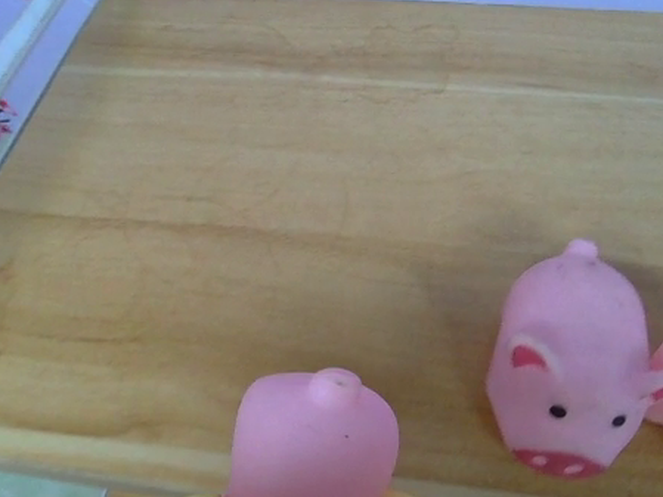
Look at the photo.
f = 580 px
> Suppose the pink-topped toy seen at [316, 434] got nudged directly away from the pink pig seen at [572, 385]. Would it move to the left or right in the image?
left
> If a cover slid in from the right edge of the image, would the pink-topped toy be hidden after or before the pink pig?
after
